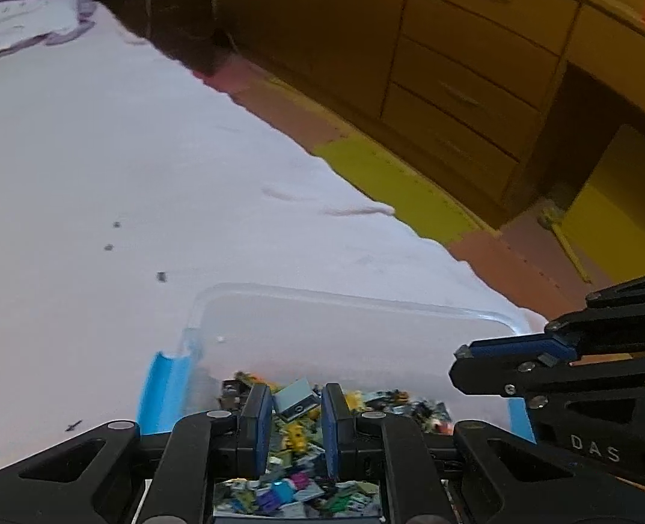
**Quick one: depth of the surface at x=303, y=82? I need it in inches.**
It's roughly 69.7 inches from the lens.

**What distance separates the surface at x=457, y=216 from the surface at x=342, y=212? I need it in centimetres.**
approx 88.8 centimetres

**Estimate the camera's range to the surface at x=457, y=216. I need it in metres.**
Depth: 1.434 metres.

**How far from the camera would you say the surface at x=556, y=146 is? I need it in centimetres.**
Somewhere near 122.9 centimetres.

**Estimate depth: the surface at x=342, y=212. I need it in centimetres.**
Close to 65.4 centimetres.

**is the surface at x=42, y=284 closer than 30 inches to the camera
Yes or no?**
Yes.

